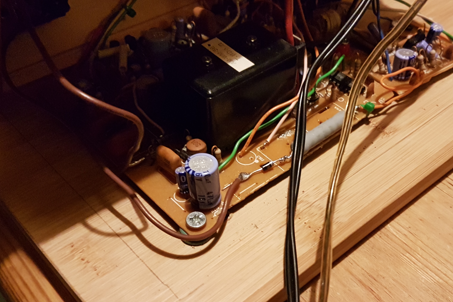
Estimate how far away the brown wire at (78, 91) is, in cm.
20.0
